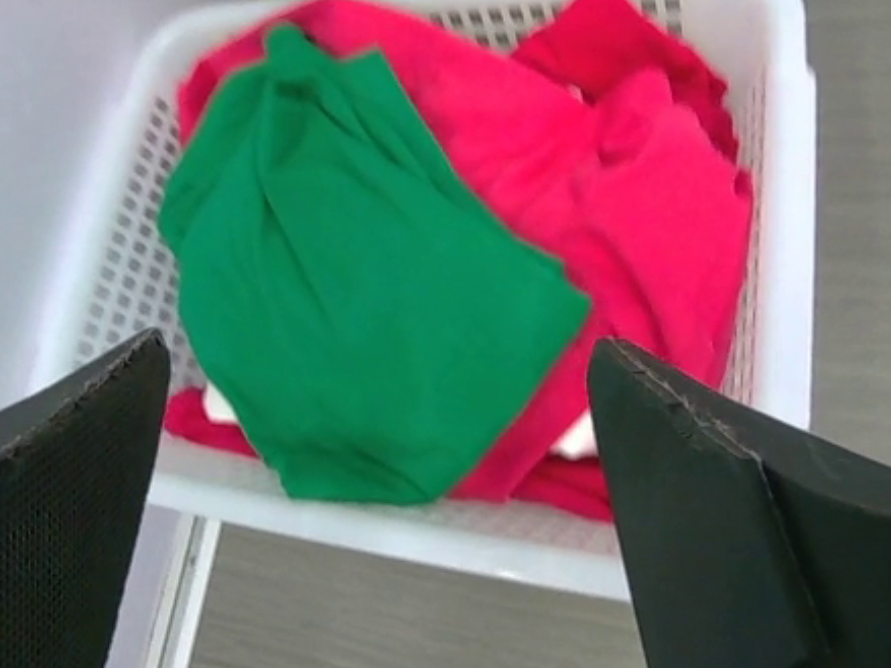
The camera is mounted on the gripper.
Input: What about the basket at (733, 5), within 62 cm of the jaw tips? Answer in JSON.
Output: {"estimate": true}
